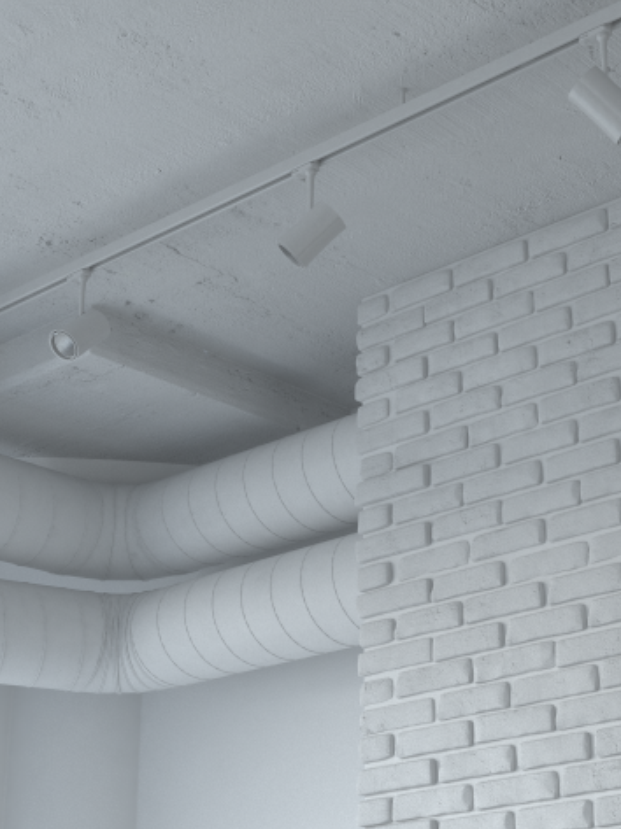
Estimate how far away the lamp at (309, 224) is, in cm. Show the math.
Edge pixels: (322, 161), (287, 257)
Physical size: about 22.8 cm
Apparent size = sqrt((322 - 287)^2 + (257 - 161)^2) = 102 px
Focal length: about 1560 px
Depth = focal length * physical size / apparent size = 1560 * 22.8 / 102 = 348.7 cm
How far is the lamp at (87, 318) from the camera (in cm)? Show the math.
Edge pixels: (92, 271), (52, 353)
Physical size: about 23.0 cm
Apparent size = sqrt((92 - 52)^2 + (353 - 271)^2) = 91 px
Depth = focal length * physical size / apparent size = 1560 * 23.0 / 91 = 394.3 cm
